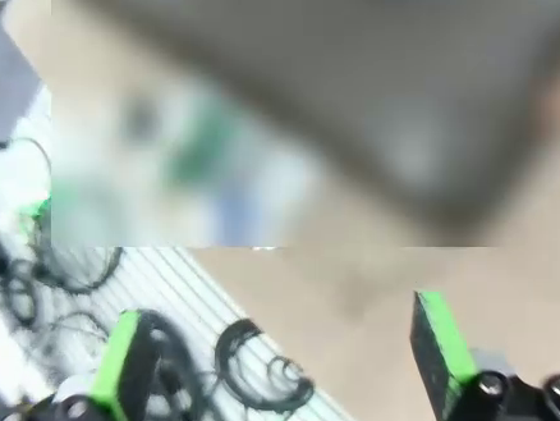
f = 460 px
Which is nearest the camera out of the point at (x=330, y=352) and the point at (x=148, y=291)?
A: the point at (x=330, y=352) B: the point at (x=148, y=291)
A
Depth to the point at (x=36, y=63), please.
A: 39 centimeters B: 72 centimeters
B
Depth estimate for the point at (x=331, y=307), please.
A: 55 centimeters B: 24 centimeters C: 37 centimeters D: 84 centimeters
A
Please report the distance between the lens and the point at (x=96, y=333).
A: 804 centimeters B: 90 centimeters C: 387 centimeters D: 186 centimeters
B
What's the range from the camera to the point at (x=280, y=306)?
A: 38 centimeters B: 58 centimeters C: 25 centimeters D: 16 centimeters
B
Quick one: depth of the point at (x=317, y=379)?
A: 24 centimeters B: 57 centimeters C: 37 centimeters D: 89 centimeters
B
